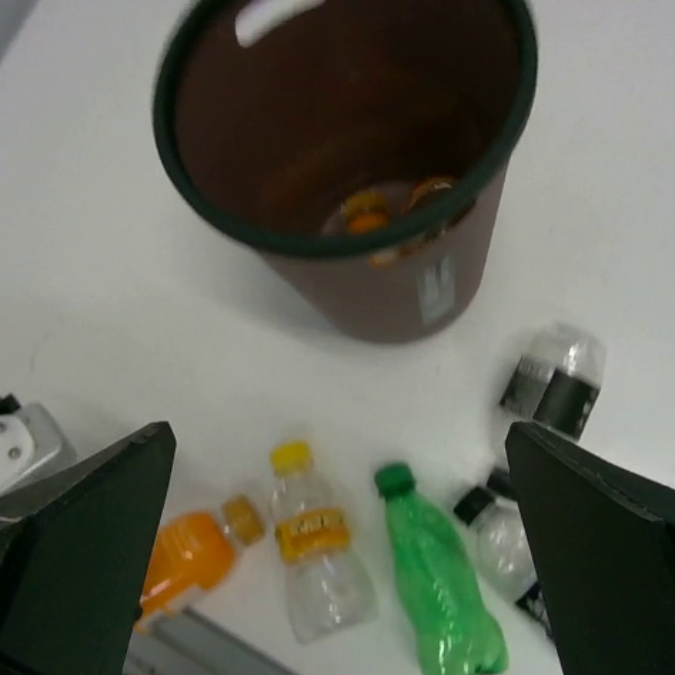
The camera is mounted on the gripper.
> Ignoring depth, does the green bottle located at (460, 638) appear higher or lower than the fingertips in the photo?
The green bottle located at (460, 638) is lower in the photo.
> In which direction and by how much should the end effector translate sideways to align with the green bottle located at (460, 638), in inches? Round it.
3in to the right or so.
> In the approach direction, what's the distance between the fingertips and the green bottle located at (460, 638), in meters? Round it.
Close to 0.02m.
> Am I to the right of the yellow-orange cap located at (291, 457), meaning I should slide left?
Yes.
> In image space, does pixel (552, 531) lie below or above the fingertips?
Pixel (552, 531) appears below the fingertips in the photo.
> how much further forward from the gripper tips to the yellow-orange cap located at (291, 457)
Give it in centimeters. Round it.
Roughly 15cm.
